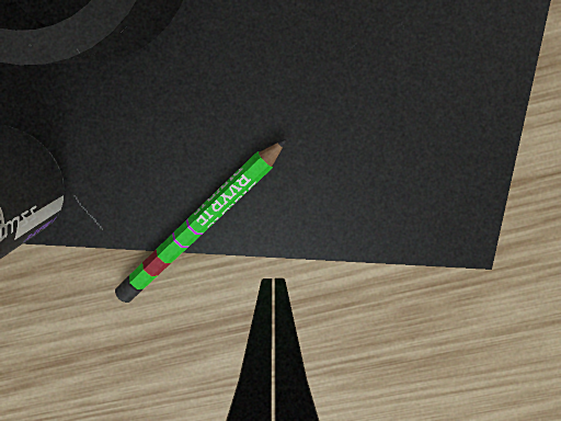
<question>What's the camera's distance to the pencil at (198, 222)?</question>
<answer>Maybe 20.6cm.</answer>
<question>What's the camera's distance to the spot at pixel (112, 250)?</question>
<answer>Maybe 22.4cm.</answer>
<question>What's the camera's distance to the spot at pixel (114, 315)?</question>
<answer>Maybe 23.6cm.</answer>
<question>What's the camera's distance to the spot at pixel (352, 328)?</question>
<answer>Maybe 23.3cm.</answer>
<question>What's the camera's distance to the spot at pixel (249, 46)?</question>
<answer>Maybe 18.9cm.</answer>
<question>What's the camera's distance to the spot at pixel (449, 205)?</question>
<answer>Maybe 20.9cm.</answer>
